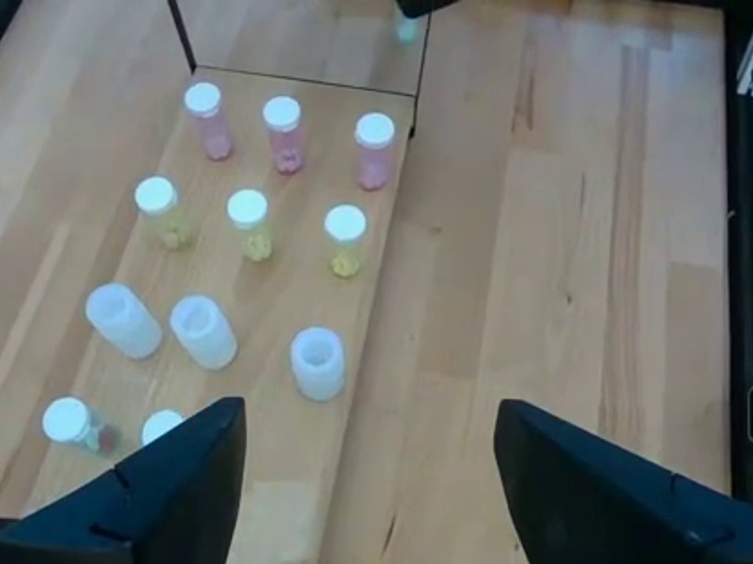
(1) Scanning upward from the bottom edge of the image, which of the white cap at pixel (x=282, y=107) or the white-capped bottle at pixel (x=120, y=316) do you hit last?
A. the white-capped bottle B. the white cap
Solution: B. the white cap
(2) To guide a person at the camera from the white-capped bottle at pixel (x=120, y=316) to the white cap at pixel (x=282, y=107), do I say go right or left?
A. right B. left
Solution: A. right
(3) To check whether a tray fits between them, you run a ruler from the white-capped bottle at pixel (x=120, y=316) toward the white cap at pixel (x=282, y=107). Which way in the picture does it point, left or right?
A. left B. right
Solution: B. right
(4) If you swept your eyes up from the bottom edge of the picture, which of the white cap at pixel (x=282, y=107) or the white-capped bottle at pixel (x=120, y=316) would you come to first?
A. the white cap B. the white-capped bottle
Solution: B. the white-capped bottle
